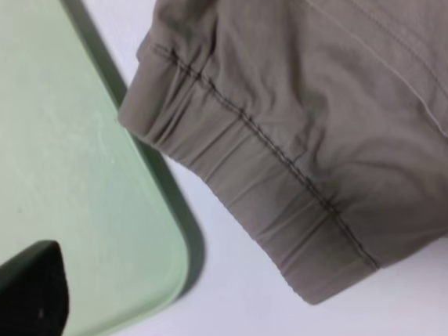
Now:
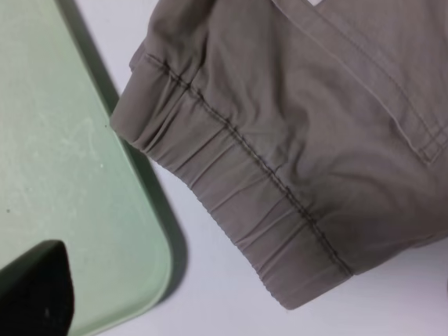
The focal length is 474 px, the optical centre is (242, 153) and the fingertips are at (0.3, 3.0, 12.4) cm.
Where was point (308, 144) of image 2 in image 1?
[328, 132]
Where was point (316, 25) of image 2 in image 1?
[333, 3]
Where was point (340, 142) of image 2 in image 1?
[363, 128]
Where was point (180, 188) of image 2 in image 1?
[195, 182]
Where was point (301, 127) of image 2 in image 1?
[320, 114]
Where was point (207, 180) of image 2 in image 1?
[222, 174]
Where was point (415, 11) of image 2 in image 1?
out of view
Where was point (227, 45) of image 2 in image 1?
[238, 30]
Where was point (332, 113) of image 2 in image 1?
[354, 98]
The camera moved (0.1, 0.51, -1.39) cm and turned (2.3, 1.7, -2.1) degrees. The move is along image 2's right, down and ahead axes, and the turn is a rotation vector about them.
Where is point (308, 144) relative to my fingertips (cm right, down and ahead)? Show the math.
Match in image 1: (328, 132)
Lens distortion: small
With the camera's turn undone = (328, 132) rotated by (-2.3, -1.7, 2.1) degrees = (314, 154)
Shift in y = 154 − 144 = 10 px
Pixels from centre = 154 − 153 = 1 px
Depth = (focal length × move down − pixels from centre × move ahead) ÷ shift = (474 × 0.51 − 1 × (-1.39)) ÷ 10 = (241.74 − (-1.39)) ÷ 10 = 243.13 ÷ 10 = 24.3 cm
Right of the camera = (x − centre x) × depth ÷ focal length = (308 − 242) × 24.3 ÷ 474 = 3.4 cm
Down from the camera = (y − centre y) × depth ÷ focal length = (144 − 153) × 24.3 ÷ 474 = -0.5 cm
From the fingertips = (right, down, depth) − fingertips = (3.4, -0.5, 24.3) − (0.3, 3.0, 12.4) = (3.1, -3.5, 11.9) cm
Between the fingers? no
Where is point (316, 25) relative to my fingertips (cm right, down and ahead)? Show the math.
Match in image 1: (333, 3)
Lens distortion: small
With the camera's turn undone = (333, 3) rotated by (-2.3, -1.7, 2.1) degrees = (323, 28)
Shift in x = 323 − 316 = 7 px, too small to triangulate
Depth by eye ≈ 25.4 cm
Right of the camera = (x − centre x) × depth ÷ focal length = (316 − 242) × 25.4 ÷ 474 = 4.0 cm
Down from the camera = (y − centre y) × depth ÷ focal length = (25 − 153) × 25.4 ÷ 474 = -6.9 cm
From the fingertips = (right, down, depth) − fingertips = (4.0, -6.9, 25.4) − (0.3, 3.0, 12.4) = (3.7, -9.9, 13.0) cm
Between the fingers? no
